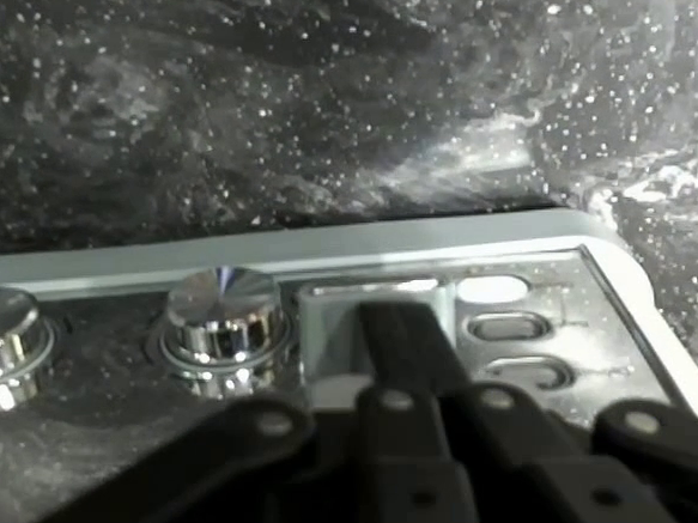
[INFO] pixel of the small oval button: (492, 287)
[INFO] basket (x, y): no basket visible
